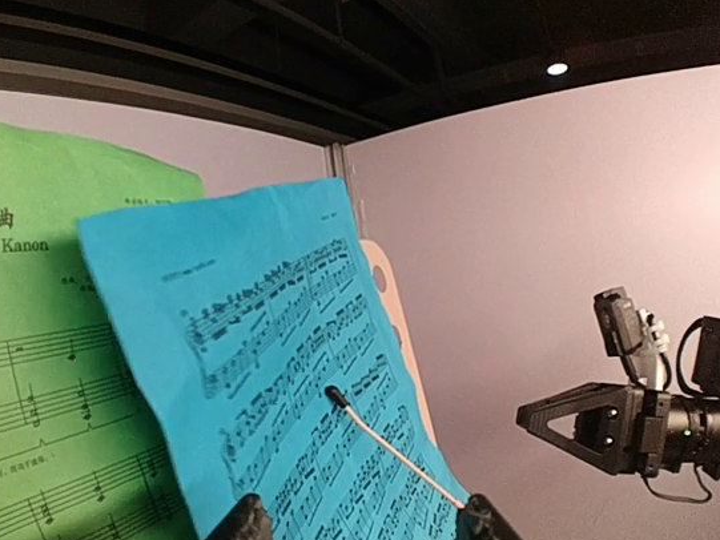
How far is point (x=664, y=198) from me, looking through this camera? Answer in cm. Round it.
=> 56 centimetres
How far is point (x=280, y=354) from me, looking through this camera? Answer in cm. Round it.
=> 19 centimetres
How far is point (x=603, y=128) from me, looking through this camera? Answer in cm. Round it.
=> 60 centimetres
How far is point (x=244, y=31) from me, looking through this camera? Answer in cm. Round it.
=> 283 centimetres
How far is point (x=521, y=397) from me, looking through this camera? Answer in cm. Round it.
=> 70 centimetres
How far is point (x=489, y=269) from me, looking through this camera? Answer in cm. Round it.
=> 72 centimetres
